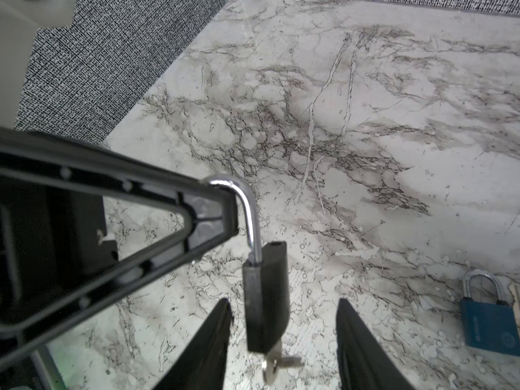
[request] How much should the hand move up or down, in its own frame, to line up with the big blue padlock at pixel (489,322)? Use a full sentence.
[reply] In the end effector's frame, the vertical correction needed to align with the big blue padlock at pixel (489,322) is 100 mm down.
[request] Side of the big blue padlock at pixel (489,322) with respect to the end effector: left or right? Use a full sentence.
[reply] The big blue padlock at pixel (489,322) lies to the gripper's right.
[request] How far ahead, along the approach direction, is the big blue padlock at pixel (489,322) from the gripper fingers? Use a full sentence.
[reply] Ignoring sideways offset, the big blue padlock at pixel (489,322) is ahead of the fingertips along the gripper's axis by 59 mm.
